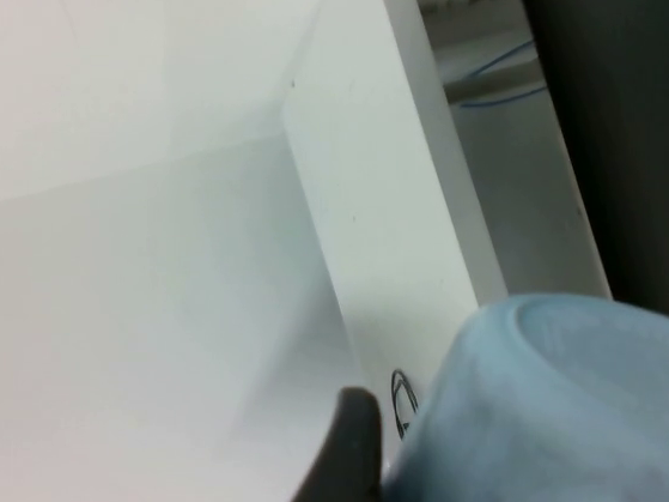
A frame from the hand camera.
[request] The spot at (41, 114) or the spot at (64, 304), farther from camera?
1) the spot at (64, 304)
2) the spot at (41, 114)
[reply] 1
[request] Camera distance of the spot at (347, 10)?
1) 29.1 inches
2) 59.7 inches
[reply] 1
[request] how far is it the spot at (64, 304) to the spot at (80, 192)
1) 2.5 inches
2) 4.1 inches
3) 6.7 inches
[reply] 3
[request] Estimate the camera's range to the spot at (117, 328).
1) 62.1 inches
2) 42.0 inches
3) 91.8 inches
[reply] 2
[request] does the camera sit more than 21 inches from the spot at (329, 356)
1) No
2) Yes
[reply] 2
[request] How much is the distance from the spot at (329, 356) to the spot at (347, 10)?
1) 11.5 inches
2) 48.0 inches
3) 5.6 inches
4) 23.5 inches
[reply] 4
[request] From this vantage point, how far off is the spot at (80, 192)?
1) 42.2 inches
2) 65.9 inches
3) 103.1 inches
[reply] 1
